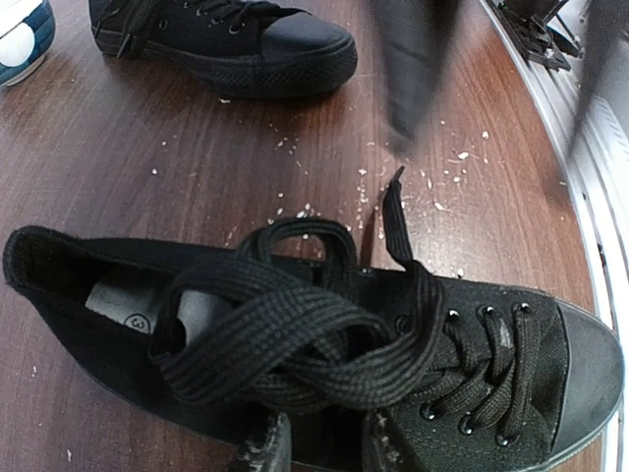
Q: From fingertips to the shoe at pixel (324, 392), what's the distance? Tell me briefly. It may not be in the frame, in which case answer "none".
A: Estimated at 26 millimeters.
